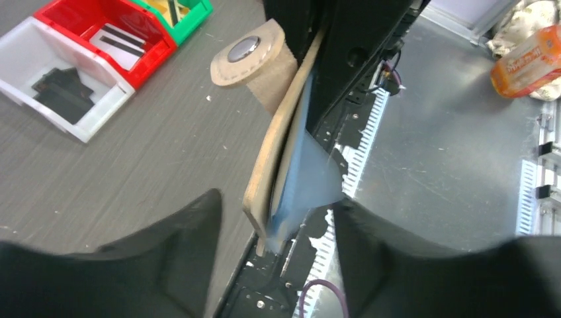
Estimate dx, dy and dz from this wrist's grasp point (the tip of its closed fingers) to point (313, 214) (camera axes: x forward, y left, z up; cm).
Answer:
(35.4, -6.1, -7.7)

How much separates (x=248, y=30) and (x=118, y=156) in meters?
0.37

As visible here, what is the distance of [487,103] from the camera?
0.68m

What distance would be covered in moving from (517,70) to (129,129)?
0.83 m

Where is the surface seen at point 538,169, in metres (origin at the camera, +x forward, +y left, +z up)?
(0.639, -0.584, -0.019)

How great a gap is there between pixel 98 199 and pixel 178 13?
0.40 m

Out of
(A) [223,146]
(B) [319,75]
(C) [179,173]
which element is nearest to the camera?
(B) [319,75]

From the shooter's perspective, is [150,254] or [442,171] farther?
[442,171]

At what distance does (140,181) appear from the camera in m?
0.47

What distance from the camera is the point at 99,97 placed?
0.50 m

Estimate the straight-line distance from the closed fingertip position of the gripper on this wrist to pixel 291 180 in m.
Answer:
0.05

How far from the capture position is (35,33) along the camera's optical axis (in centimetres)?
46.4

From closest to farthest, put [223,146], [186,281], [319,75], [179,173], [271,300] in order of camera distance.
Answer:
[186,281]
[319,75]
[271,300]
[179,173]
[223,146]

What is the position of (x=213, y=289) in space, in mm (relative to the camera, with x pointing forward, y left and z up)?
(437, 103, -197)

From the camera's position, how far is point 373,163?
56.3 cm

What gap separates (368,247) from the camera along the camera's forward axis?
3.45 inches

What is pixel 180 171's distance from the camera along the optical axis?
1.607 ft

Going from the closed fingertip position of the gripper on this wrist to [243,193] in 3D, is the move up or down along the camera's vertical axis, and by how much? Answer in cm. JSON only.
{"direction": "down", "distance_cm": 3.9}

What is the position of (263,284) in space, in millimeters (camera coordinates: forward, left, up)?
(450, 26, -195)

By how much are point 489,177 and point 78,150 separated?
79.6 centimetres

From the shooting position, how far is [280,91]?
112 millimetres

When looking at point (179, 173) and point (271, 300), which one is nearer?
point (271, 300)

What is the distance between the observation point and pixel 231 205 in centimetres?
48.7

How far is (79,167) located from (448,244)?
0.66 m

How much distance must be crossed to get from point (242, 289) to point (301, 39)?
1.372 feet

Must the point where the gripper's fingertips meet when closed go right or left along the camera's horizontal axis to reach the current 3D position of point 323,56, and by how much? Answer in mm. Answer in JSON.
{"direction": "right", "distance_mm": 20}
